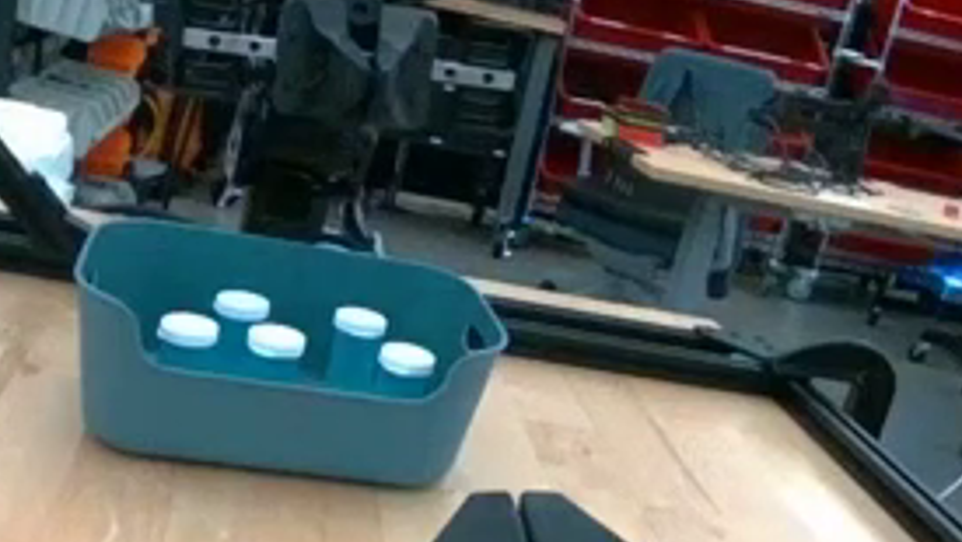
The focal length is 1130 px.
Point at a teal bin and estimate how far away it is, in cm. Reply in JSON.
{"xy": [166, 410], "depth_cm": 50.8}
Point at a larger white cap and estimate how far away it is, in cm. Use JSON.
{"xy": [243, 305], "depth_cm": 55.8}
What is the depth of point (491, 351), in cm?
52.4
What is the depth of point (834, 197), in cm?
257.1
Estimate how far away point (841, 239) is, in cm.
478.3
